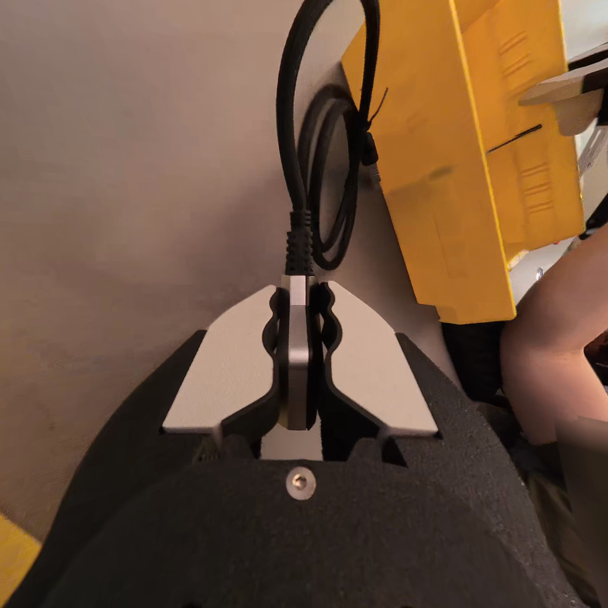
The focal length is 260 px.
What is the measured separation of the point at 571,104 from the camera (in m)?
0.262

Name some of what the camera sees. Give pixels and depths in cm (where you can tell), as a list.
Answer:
- black braided cable [289, 131]
- tied coil [332, 184]: 24.3 cm
- yellow bin [460, 197]: 21.0 cm
- thin silver switch [298, 362]: 9.8 cm

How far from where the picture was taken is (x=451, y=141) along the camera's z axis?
196 millimetres

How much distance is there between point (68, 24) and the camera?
0.145m

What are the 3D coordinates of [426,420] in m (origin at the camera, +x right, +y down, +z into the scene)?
(0.031, 0.030, 0.065)

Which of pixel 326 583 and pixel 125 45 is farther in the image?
pixel 125 45

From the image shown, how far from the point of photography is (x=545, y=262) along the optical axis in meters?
0.519

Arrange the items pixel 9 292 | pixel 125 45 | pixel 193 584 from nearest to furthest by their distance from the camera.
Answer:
pixel 193 584
pixel 9 292
pixel 125 45

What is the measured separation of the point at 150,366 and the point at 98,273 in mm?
66

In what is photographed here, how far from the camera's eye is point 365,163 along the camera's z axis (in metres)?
0.253

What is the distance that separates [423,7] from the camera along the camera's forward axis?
0.171m

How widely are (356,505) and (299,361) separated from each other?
2.18 inches

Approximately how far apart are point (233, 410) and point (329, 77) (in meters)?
0.297

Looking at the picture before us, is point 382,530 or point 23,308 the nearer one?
point 382,530

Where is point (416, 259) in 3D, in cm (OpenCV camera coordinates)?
(12.3, -4.8, 27.8)

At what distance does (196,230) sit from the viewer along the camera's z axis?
0.182 metres

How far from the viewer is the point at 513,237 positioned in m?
0.356

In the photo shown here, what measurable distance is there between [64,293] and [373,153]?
10.51 inches
